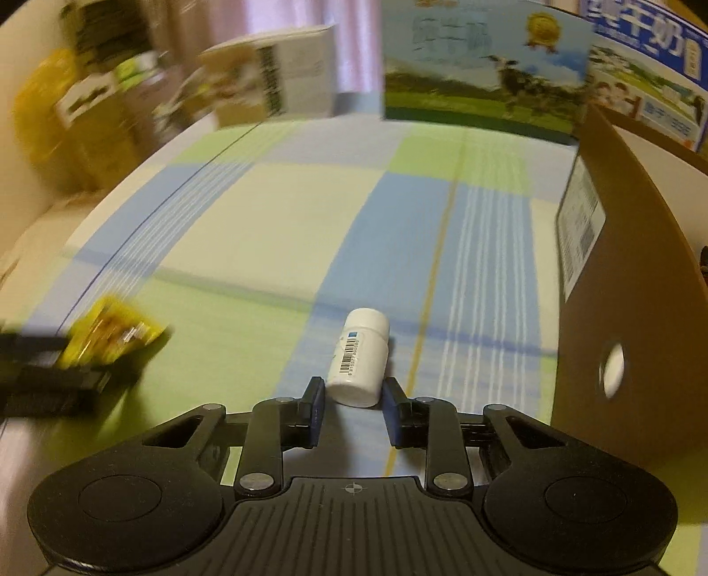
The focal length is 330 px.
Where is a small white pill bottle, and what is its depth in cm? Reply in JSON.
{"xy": [357, 367], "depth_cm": 13.7}
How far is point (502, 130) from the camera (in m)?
0.375
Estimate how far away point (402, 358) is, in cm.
18.3
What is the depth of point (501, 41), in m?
0.275
